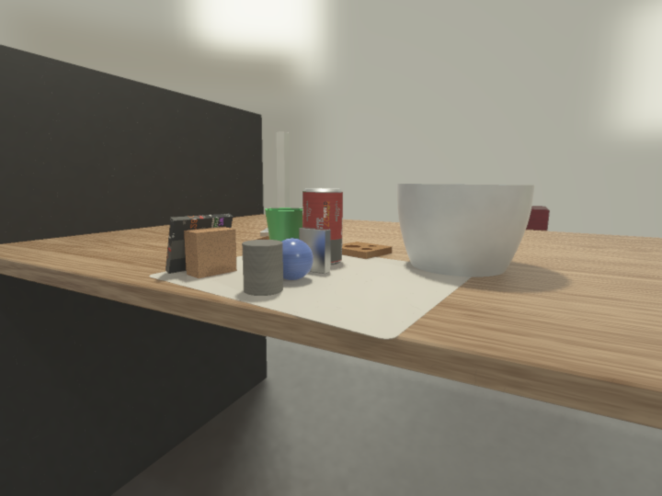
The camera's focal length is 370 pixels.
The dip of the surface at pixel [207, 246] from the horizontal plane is 90°.
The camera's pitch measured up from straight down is 80°.
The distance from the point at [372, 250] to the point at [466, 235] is 19.6 cm.
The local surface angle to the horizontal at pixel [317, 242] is 90°.
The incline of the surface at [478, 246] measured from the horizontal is 74°.
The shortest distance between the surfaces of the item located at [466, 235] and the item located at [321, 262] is 11.7 cm.
